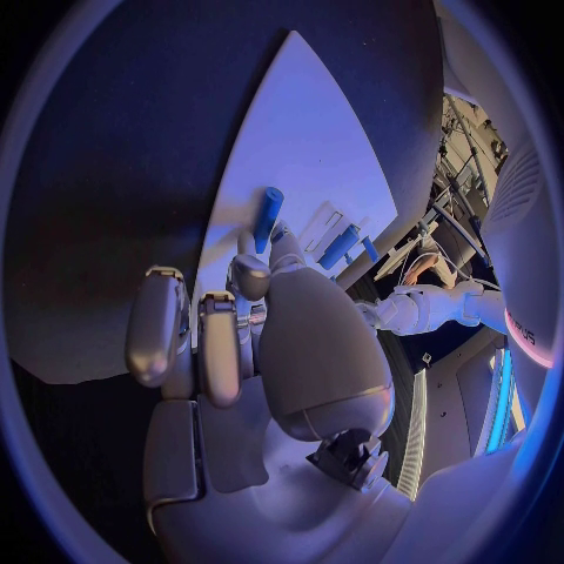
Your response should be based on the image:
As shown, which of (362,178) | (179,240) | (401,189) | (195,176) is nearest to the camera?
(195,176)

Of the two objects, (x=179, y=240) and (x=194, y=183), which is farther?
(x=179, y=240)

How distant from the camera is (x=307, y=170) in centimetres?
11.2

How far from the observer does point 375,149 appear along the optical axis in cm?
12.1

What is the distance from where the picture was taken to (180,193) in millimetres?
83

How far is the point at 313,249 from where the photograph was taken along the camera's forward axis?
0.632 ft

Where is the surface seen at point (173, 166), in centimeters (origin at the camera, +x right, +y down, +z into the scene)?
(-5.9, -5.2, 6.9)

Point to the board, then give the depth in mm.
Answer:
[295,141], 89 mm

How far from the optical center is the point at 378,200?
0.667ft

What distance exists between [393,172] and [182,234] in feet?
0.84

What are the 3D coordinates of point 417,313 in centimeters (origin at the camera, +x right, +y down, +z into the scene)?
(37.8, 6.9, 32.5)

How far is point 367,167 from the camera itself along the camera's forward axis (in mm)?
136

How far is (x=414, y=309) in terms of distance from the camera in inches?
12.93

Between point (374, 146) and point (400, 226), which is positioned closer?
point (374, 146)

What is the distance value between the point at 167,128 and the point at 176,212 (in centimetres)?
4.7

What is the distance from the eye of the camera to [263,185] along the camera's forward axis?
0.10 metres

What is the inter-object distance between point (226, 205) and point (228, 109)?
0.05 meters

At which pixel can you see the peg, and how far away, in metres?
[268, 213], 0.107 metres
